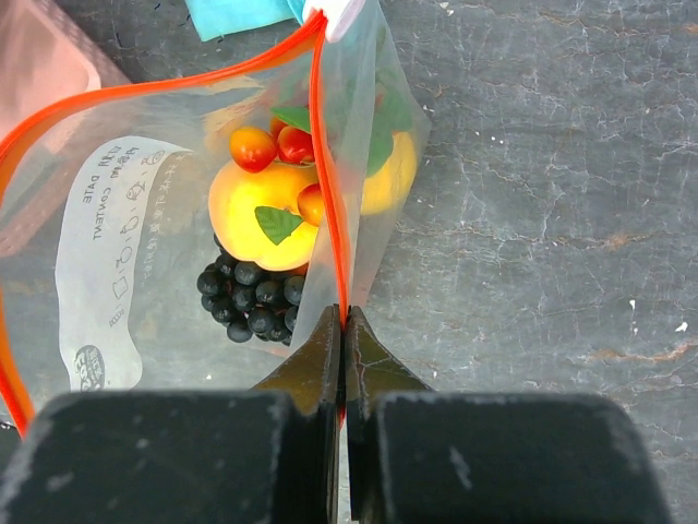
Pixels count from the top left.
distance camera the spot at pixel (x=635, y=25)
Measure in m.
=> 0.326
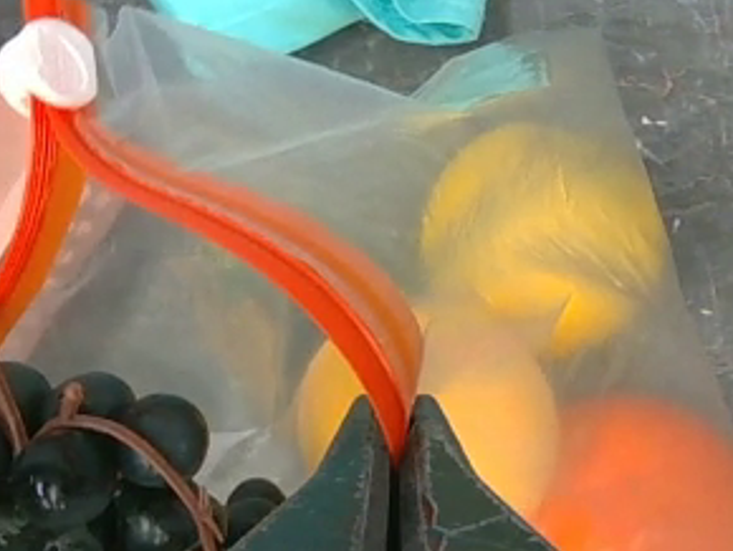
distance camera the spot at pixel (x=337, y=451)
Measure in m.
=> 0.118
